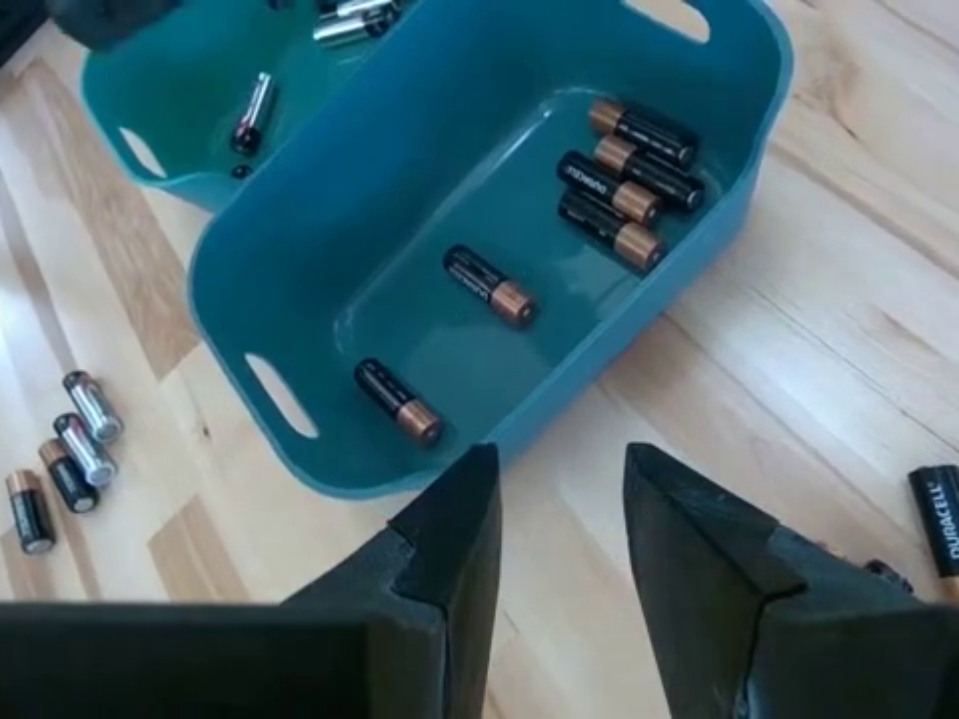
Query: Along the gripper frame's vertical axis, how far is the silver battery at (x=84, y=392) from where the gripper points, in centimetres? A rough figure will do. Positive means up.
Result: -8
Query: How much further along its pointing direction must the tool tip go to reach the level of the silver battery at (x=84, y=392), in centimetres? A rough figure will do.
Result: 23
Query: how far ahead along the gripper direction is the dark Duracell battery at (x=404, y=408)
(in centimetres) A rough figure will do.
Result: 15
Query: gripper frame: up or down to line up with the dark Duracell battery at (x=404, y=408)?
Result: down
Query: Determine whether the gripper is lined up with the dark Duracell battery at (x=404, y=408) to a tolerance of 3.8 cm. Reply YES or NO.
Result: NO
